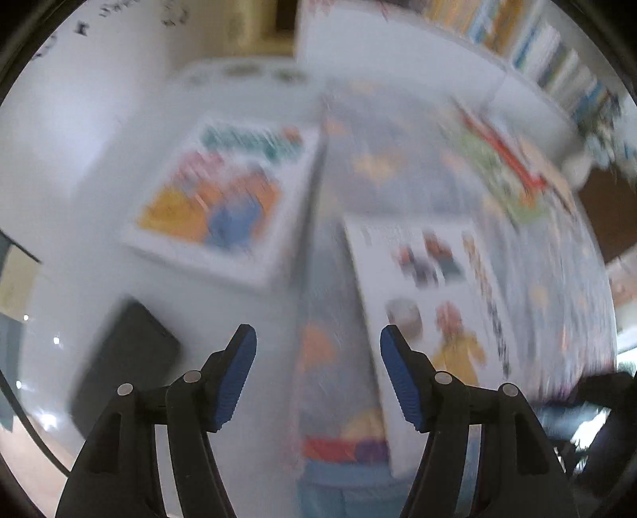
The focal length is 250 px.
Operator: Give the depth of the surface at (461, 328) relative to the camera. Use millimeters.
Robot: 197
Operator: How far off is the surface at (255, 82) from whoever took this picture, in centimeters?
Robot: 33.8
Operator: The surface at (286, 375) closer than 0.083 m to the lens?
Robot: No.
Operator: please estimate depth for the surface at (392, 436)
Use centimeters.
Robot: 15.4
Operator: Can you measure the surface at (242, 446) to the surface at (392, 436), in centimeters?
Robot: 11.6
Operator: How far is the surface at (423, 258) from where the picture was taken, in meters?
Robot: 0.221
